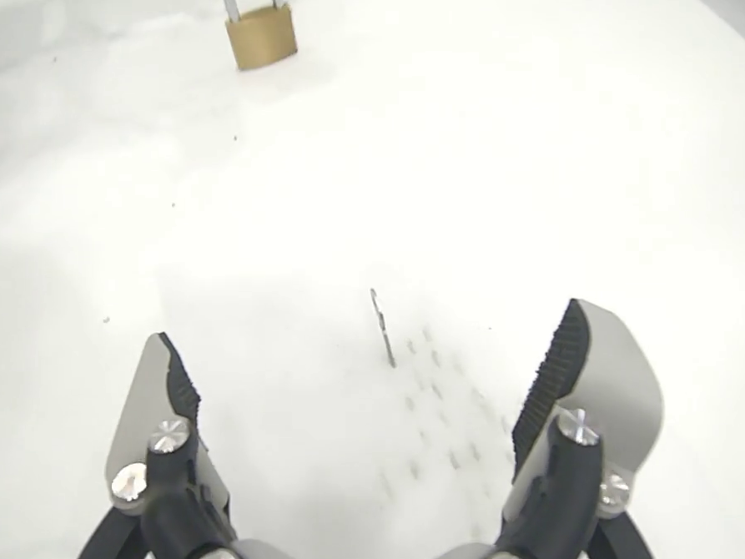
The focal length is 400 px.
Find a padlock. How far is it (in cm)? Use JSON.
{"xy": [259, 29], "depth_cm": 26.4}
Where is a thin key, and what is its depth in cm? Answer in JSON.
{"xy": [382, 324], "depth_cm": 19.4}
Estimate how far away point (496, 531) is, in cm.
15.5
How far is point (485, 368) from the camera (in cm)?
18.5
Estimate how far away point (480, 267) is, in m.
0.21
